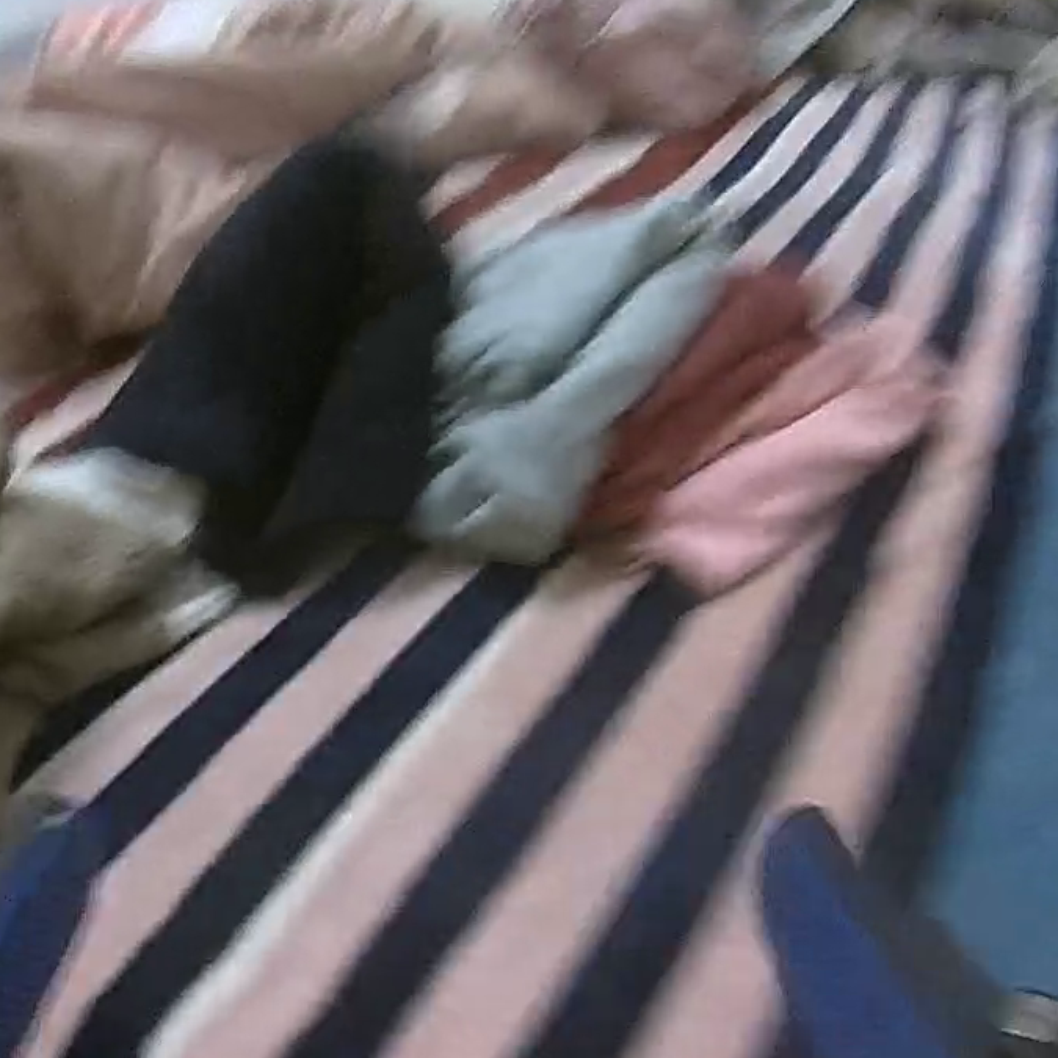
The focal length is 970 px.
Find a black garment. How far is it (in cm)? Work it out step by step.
Location: (284, 386)
Endpoints: (202, 555), (417, 198)
Size in pixels = √((417 − 202)² + (555 − 198)²) = 417 px
Real size ≈ 21.5 cm
Depth = focal length × real size ÷ size in pixels = 970 × 21.5 ÷ 417 = 50.0 cm
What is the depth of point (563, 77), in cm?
105.0
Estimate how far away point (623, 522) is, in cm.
43.2
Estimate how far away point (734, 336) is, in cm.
44.9
